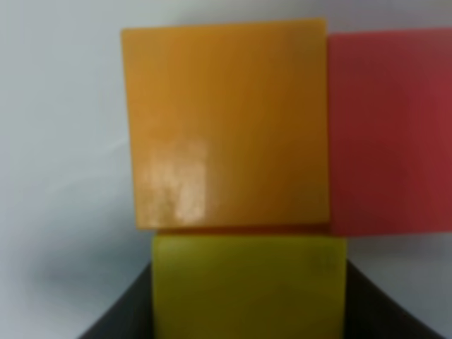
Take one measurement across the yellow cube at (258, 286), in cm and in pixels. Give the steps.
Physical size ≈ 4.3 cm
Endpoints: (152, 286), (345, 286)
Apparent size = 345 − 152 = 193 px
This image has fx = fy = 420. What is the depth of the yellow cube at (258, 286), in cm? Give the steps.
Depth = focal length × physical size ÷ apparent size = 420 × 4.3 ÷ 193 = 9.4 cm
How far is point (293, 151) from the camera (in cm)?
9.0
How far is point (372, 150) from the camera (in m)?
0.090
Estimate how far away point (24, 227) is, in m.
0.127
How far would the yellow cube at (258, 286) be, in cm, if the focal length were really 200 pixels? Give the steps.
Depth = focal length × physical size ÷ apparent size = 200 × 4.3 ÷ 193 = 4.5 cm
